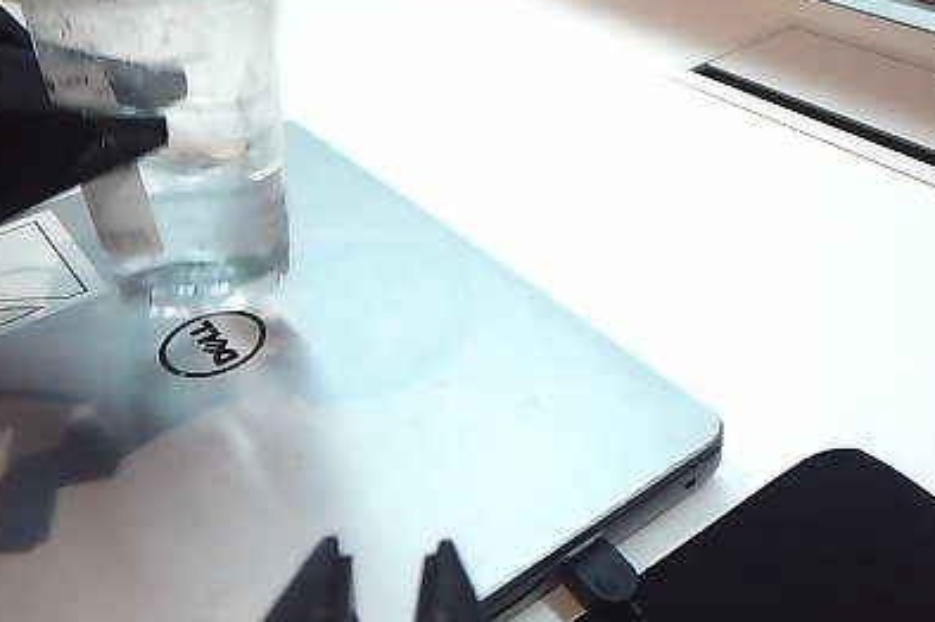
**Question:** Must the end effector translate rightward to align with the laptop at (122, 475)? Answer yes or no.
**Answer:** No

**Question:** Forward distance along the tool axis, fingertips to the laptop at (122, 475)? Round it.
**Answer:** Approx. 0.19 m

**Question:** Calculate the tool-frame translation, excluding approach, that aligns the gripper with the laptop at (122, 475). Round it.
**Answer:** 0.12 m to the left, 0.19 m down

